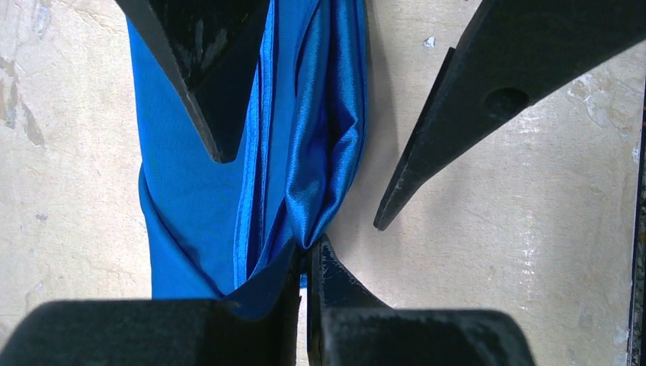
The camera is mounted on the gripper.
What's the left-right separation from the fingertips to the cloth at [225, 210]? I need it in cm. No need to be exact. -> 5 cm to the left.
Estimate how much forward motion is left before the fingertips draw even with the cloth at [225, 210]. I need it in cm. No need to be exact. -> 4 cm.
